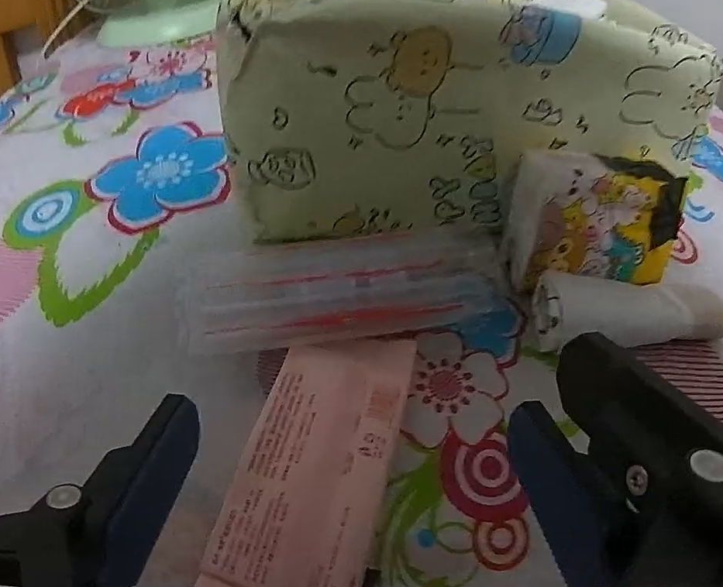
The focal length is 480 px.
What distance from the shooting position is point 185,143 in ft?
0.814

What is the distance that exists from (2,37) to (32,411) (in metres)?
0.646

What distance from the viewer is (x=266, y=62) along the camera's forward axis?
12.7 centimetres

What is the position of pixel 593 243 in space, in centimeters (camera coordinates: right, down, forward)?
(8.5, -1.8, 16.0)

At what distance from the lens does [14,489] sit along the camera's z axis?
113 mm

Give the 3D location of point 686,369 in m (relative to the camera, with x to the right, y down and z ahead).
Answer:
(0.127, 0.031, 0.153)

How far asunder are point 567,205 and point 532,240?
1.8 cm

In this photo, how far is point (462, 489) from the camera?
127 millimetres

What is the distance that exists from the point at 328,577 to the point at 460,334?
0.310ft

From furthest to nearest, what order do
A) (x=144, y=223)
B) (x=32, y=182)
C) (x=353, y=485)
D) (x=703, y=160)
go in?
(x=703, y=160) → (x=32, y=182) → (x=144, y=223) → (x=353, y=485)

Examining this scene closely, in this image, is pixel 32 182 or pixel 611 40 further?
pixel 32 182

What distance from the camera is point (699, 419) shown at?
0.059 metres

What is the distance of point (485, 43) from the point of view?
130 millimetres

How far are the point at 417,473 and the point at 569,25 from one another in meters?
0.147

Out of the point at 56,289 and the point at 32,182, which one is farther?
the point at 32,182

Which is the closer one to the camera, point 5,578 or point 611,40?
point 5,578

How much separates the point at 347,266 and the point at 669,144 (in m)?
0.147

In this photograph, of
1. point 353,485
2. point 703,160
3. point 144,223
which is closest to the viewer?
point 353,485

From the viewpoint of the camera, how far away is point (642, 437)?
6.5cm

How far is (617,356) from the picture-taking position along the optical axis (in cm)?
8.1

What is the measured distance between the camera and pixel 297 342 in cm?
14.7

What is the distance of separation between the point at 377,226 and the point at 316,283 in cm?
4.7

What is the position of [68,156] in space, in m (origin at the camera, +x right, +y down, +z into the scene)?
(-0.178, -0.082, 0.242)
